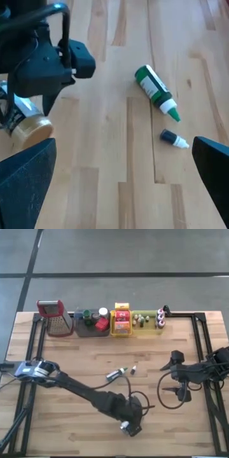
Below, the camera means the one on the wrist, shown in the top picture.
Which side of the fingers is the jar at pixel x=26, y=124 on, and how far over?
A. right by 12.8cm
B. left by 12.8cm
B
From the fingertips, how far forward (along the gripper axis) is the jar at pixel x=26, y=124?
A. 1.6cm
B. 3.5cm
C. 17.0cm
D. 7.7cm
C
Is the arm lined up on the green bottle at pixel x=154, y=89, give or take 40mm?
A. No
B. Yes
A
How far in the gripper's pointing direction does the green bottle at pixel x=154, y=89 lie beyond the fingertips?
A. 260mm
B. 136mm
A
